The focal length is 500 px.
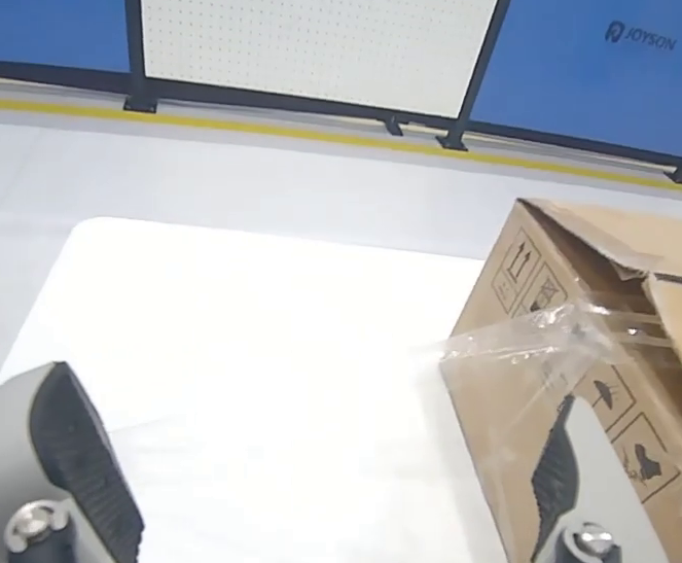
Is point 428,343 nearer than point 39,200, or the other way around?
point 428,343

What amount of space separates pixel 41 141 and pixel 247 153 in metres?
0.777

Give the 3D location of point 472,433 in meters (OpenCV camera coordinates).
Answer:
(0.098, 0.111, 0.352)

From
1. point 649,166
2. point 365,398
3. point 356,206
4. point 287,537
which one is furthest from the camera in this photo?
point 649,166

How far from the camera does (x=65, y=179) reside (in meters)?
1.719

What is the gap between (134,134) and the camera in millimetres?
2069

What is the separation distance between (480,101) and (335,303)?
2338mm

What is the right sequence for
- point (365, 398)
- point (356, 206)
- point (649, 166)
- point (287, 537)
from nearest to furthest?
1. point (287, 537)
2. point (365, 398)
3. point (356, 206)
4. point (649, 166)

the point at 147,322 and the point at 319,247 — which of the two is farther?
the point at 319,247

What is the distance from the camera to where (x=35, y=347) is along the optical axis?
1.198 feet

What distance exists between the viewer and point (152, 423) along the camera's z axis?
331mm

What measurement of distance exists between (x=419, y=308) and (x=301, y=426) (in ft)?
0.649

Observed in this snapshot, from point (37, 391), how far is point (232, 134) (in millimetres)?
2275

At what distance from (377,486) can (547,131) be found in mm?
2719

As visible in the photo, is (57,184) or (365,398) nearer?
(365,398)

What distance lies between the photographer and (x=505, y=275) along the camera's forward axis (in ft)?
1.103

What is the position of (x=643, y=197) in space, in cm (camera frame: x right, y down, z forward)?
(153.2, -42.3, 262.8)

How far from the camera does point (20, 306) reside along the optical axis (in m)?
1.221

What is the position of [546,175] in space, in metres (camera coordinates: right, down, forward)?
(1.002, -0.508, 2.558)

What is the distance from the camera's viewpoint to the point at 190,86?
7.537ft

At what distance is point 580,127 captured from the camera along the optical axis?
269.9cm

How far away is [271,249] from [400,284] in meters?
0.139

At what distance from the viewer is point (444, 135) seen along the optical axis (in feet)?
8.665
